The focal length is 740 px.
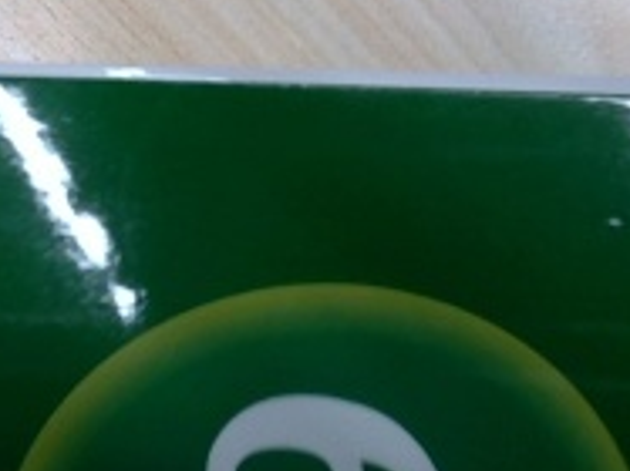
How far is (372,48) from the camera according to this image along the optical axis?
0.13 m

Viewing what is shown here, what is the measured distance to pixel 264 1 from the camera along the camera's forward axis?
0.13 metres

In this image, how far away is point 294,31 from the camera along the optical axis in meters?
0.13

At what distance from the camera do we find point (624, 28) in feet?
0.46

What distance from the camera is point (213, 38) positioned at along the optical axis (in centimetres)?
12.9
